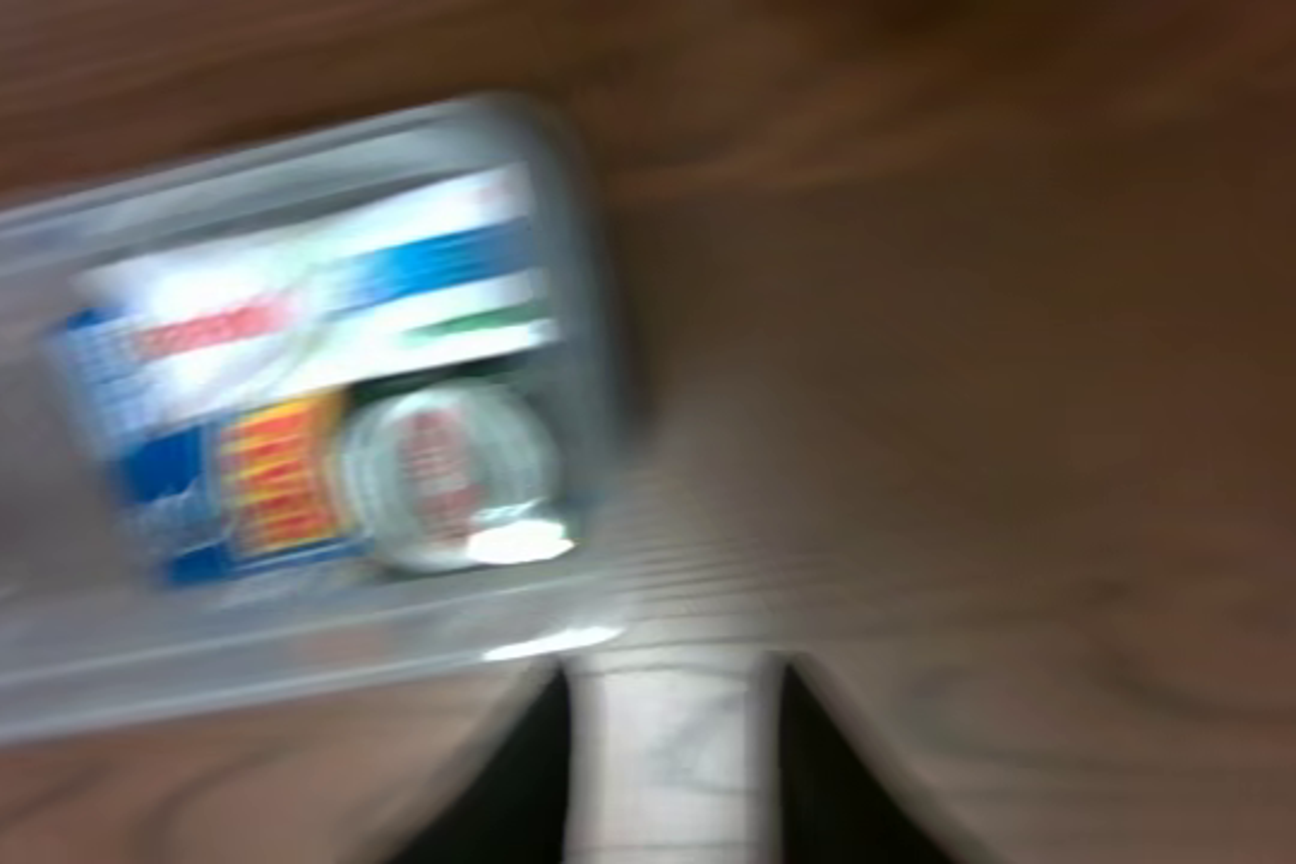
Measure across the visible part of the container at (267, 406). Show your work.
True size ~ 20.7 cm
Opposite edges: (203, 160), (289, 694)
Size in pixels = sqrt((289 - 203)**2 + (694 - 160)**2) = 541 px
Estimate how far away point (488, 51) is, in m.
0.26
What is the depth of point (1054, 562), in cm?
27.5
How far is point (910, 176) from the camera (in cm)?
25.5
